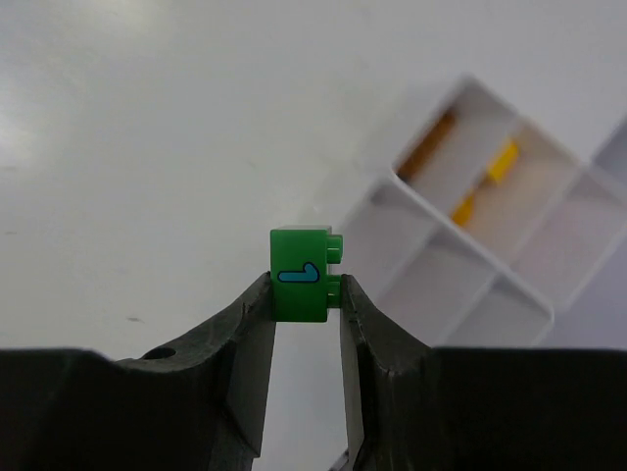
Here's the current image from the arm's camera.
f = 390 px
**Question:** Along the viewing direction, how far away is the white tray at pixel (459, 233)?
A) 54.4 cm B) 27.1 cm C) 77.0 cm D) 38.4 cm
**Answer:** B) 27.1 cm

**Question:** I need to know: is the table at pixel (148, 148) over 70 cm from the camera?
A) No B) Yes
**Answer:** A) No

**Question:** Tell me the distance from the viewpoint to the green brick at pixel (299, 281).
A) 30.2 cm B) 13.8 cm
**Answer:** B) 13.8 cm

**Question:** From the camera's point of view, is the point at (195, 155) more than 70 cm away?
A) Yes B) No
**Answer:** B) No

**Question:** quick q: the point at (60, 149) under 10 cm from the cam?
A) No B) Yes
**Answer:** A) No

**Question:** Tell me how far it is between the table at pixel (148, 148) and the green brick at pixel (299, 281).
A) 11.0 cm B) 19.8 cm
**Answer:** B) 19.8 cm

**Question:** Compare the point at (603, 25) with the point at (267, 244): which one is closer to the camera?
A) the point at (267, 244) B) the point at (603, 25)
**Answer:** A) the point at (267, 244)

